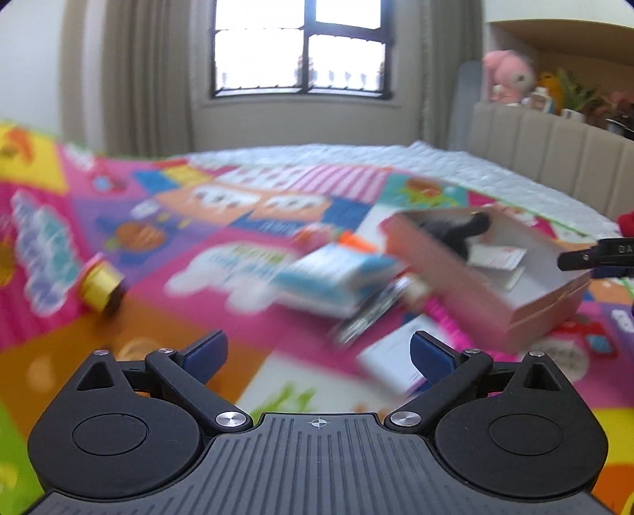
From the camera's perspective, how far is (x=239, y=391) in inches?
7.79

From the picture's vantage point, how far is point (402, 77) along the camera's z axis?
6.321 ft

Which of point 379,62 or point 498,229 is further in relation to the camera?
point 379,62

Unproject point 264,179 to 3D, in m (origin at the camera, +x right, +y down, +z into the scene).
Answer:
(-0.128, -0.194, 0.672)

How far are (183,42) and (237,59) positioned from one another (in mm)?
424

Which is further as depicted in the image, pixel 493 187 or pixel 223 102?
pixel 223 102

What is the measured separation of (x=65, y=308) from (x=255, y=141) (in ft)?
6.300

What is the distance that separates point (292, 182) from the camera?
64.6 centimetres

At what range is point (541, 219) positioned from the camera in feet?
1.623

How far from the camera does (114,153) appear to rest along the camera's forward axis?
1.450 meters

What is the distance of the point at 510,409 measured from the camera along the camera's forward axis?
0.056m

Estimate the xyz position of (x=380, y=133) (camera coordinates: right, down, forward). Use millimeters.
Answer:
(476, -992, 2119)

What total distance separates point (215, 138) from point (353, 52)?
120.6 cm

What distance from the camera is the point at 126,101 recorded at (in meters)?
1.393

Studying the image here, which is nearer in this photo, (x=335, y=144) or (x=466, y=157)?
(x=466, y=157)

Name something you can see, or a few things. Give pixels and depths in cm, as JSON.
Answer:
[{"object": "pink box", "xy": [495, 301], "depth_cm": 19.7}, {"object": "white card", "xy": [497, 260], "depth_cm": 34.6}, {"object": "yellow roll", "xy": [99, 287], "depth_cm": 22.7}, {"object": "black plush toy", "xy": [452, 234], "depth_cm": 30.2}]

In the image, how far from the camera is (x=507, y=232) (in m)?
0.361

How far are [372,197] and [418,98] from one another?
78.20 inches
